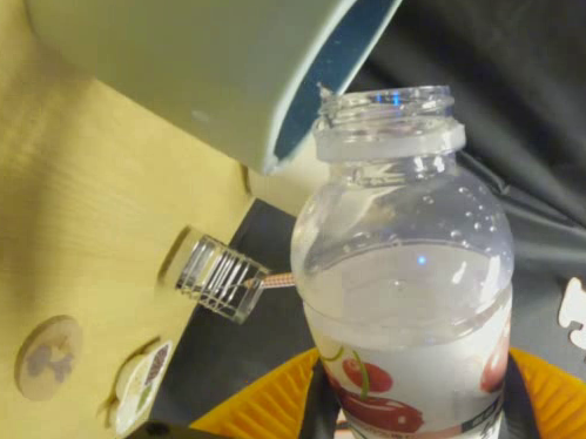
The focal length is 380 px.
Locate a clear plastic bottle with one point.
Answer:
[405, 279]

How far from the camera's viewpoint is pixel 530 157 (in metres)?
0.95

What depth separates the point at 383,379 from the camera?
0.317 ft

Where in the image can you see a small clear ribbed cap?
[220, 276]

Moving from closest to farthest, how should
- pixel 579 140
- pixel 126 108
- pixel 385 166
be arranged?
pixel 385 166, pixel 126 108, pixel 579 140

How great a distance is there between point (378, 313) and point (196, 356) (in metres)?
0.80

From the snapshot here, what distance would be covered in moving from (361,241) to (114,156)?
0.26m

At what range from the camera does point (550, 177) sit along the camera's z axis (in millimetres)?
967

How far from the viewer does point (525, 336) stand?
2.923 ft

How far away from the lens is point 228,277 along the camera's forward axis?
0.48 metres

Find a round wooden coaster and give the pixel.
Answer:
(48, 357)

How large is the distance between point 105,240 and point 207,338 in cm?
54.7

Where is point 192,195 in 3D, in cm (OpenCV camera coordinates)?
(-13.2, -3.3, 48.3)

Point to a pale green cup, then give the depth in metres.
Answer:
[217, 15], 0.087 metres

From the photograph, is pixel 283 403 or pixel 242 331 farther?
pixel 242 331

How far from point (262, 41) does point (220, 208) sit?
0.53 metres

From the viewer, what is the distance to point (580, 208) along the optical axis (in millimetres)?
992

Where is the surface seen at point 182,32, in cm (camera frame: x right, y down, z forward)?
(-3.5, -5.6, 9.2)

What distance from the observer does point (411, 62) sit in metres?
0.88

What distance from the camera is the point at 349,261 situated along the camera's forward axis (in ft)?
0.30

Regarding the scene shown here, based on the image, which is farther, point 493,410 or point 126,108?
point 126,108
